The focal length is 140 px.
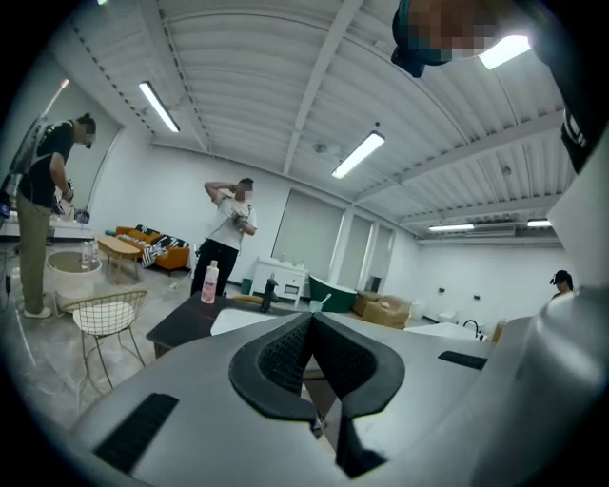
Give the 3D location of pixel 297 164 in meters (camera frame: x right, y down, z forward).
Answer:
(-0.194, -1.628, 2.720)

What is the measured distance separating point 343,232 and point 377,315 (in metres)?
2.03

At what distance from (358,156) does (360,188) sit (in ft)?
4.84

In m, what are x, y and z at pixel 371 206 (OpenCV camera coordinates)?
(1.673, -0.946, 3.474)

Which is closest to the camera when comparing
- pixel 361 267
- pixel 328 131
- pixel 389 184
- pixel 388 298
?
pixel 328 131

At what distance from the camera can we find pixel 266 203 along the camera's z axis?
3039mm

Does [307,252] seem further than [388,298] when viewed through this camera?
Yes

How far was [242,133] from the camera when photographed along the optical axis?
6.720 feet

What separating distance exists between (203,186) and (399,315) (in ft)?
15.47

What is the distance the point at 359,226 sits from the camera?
3689 mm

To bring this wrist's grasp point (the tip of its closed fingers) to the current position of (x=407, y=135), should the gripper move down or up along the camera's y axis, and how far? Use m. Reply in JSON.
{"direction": "up", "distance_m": 1.384}

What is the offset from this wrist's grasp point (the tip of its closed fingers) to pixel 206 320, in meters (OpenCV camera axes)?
(-0.406, 0.250, 0.350)

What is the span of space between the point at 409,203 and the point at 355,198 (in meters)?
1.28

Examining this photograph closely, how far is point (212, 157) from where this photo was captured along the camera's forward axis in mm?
2648

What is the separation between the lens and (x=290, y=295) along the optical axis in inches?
105.76

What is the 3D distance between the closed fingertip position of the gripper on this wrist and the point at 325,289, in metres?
2.69

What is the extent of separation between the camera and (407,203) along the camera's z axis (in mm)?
2861

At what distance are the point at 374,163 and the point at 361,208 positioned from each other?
1702 mm

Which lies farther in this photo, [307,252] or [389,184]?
[307,252]

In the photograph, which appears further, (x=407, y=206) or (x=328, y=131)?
(x=407, y=206)

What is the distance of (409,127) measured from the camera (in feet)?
3.90

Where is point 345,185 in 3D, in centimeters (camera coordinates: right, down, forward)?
(89.2, -131.6, 309.5)

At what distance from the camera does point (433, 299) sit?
3271 millimetres

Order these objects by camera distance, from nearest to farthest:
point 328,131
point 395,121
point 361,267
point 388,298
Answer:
point 395,121 → point 328,131 → point 388,298 → point 361,267

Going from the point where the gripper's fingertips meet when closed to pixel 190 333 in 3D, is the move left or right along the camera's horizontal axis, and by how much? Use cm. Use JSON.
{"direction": "left", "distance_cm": 39.3}

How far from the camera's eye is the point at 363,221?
12.240 feet

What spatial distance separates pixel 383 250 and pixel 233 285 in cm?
401.3
